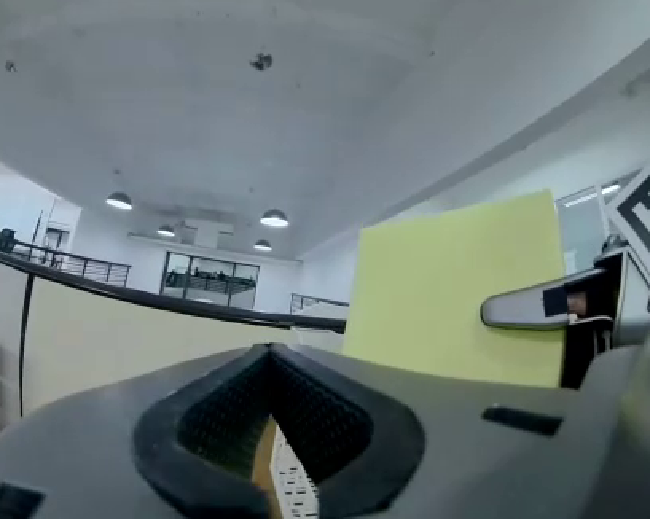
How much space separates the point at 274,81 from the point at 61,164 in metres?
4.528

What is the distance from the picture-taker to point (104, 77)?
174.0 centimetres

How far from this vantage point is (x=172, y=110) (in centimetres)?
262.3

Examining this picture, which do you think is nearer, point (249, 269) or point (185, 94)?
point (185, 94)

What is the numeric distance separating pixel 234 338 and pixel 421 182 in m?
2.231

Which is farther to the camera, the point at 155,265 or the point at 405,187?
the point at 155,265

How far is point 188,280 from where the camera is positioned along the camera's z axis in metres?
5.965

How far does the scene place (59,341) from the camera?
0.462 m

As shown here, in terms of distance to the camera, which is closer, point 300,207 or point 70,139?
point 70,139

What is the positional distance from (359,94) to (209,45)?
185.6cm

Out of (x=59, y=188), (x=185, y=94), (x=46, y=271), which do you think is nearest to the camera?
(x=46, y=271)

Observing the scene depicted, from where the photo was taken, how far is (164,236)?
19.171 feet

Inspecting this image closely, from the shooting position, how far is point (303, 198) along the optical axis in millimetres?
5197

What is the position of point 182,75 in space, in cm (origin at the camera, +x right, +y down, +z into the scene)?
(-165.9, -226.7, 206.5)

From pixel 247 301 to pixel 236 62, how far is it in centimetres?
582.2

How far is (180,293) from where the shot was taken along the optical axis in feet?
19.489

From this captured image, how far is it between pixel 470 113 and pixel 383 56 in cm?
116.2

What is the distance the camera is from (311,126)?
316.5cm

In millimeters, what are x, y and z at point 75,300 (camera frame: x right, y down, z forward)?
(-748, 162, 497)

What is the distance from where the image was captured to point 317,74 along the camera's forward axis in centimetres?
226.9

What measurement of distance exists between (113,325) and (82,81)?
3.939 metres

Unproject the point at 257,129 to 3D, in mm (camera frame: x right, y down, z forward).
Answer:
(-967, -1974, 3199)

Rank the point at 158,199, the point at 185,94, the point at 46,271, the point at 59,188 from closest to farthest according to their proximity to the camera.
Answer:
the point at 46,271 → the point at 185,94 → the point at 59,188 → the point at 158,199
